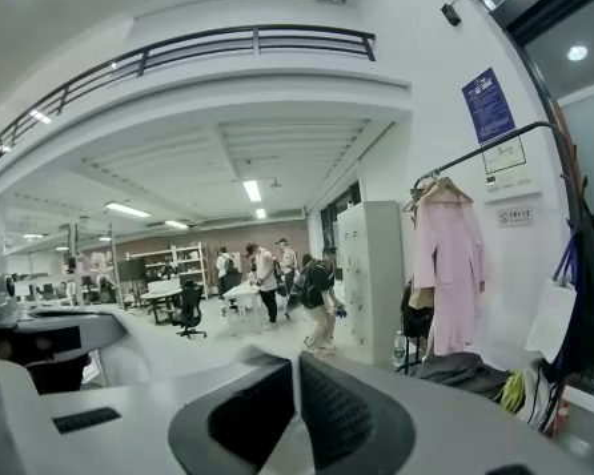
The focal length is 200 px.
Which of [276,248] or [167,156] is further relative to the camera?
[276,248]

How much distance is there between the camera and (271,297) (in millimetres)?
3647

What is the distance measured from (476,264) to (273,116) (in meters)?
2.00

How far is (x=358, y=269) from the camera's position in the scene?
234.0cm

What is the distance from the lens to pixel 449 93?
1216 millimetres

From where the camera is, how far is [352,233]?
248.2 centimetres

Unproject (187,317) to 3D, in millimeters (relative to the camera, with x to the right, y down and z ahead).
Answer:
(-1872, 1329, 3017)

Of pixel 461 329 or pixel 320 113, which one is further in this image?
pixel 320 113

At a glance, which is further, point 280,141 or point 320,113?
point 280,141

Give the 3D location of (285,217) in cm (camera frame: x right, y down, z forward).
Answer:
(-27.6, -49.0, 493.6)

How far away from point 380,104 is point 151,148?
269.4 cm

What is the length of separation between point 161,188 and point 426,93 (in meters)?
4.23

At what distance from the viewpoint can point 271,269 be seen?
3.57 metres

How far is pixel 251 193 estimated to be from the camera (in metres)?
3.72

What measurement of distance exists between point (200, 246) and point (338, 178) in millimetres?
3481

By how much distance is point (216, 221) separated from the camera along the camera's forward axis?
4653 millimetres

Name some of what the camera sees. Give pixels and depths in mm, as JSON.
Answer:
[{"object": "pink garment", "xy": [450, 264], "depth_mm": 980}]

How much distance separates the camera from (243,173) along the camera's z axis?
359.3cm
